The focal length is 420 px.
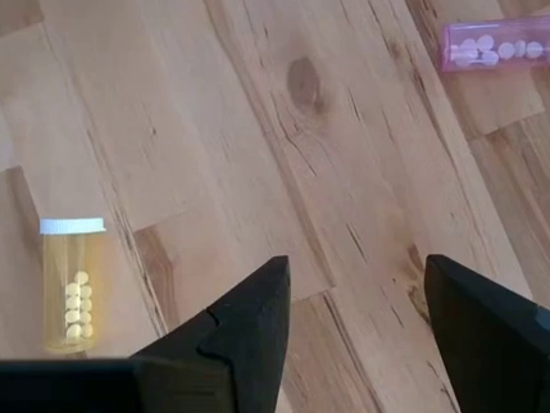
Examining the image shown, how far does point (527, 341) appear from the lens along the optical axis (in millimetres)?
59

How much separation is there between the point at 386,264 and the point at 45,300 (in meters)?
0.175

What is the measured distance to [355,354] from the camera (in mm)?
203

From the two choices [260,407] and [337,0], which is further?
[337,0]

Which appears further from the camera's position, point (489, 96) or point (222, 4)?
point (222, 4)

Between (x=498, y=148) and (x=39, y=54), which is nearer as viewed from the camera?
(x=498, y=148)

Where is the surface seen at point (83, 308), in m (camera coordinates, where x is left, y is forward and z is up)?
(0.095, 0.221, -0.051)

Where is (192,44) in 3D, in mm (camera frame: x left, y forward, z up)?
(42, 223, 85)

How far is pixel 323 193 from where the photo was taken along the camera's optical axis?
0.209m

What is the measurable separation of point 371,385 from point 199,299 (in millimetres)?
96

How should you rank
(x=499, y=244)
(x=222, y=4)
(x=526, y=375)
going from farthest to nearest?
1. (x=222, y=4)
2. (x=499, y=244)
3. (x=526, y=375)

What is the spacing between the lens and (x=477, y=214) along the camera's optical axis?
0.197 meters

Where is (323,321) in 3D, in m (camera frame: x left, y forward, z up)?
(-0.025, 0.206, -0.057)

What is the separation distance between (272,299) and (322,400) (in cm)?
14.8

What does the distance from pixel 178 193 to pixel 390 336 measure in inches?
5.09

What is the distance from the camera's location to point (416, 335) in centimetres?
19.9

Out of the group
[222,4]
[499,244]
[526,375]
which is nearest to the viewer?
[526,375]

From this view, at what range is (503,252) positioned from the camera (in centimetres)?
19.4

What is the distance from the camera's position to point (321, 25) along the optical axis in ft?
0.700

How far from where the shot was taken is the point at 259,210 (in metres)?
0.214

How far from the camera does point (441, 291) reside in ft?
0.295

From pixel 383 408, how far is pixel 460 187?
0.116 m

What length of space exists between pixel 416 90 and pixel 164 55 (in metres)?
0.133
